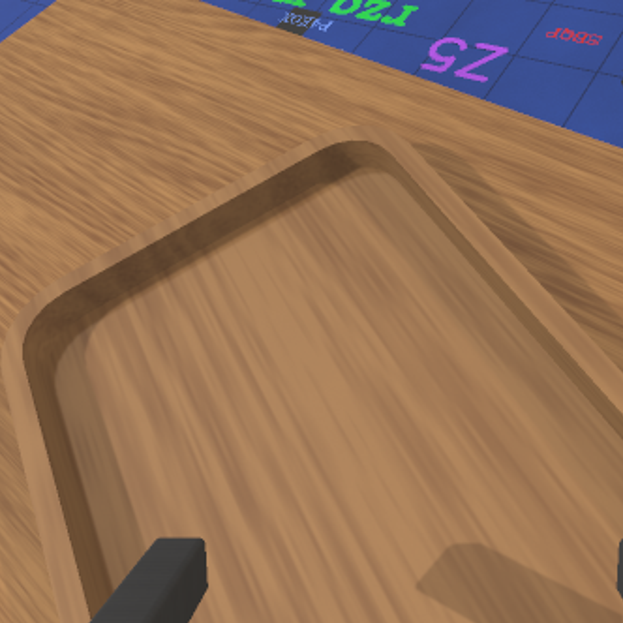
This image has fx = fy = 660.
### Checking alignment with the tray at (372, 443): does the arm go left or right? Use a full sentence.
To grasp the tray at (372, 443), the jaws have to slide left.

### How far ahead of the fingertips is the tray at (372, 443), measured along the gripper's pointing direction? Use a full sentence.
The along-axis distance from the fingertips to the tray at (372, 443) works out to 0.051 meters.

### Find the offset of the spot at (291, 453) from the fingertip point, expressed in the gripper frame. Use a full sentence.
Your fingertips get to the spot at (291, 453) if you move the hand 0.032 meters left, 0.002 meters up and 0.054 meters forward.

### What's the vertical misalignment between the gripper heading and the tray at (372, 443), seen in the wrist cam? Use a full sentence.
According to the wrist camera, the tray at (372, 443) sits relative to the claw's center line at 0.005 meters up.

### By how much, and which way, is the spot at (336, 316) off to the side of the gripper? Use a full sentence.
The horizontal offset in the image from the tool tip to the spot at (336, 316) is 0.022 meters left.

